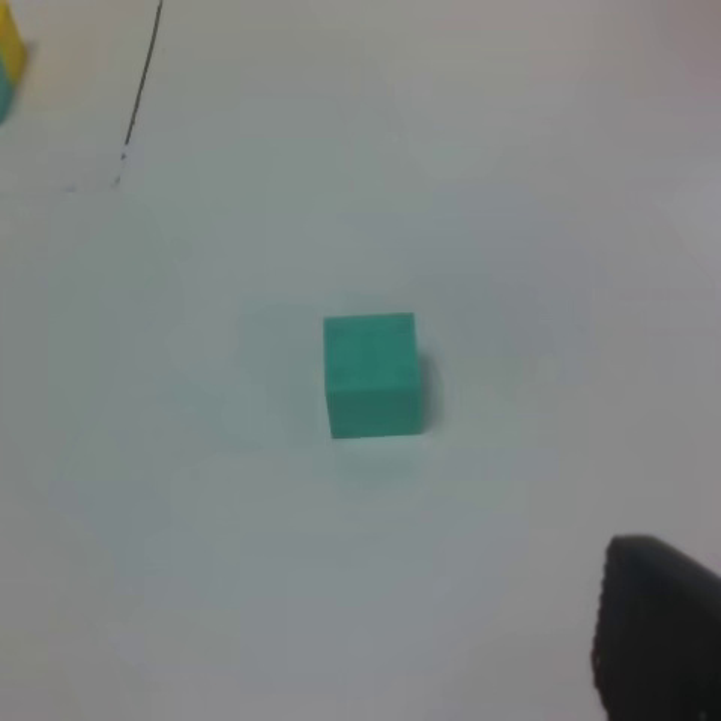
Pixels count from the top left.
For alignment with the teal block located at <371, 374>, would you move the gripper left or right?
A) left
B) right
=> B)
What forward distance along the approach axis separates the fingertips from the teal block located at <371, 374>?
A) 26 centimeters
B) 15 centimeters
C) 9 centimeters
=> A)
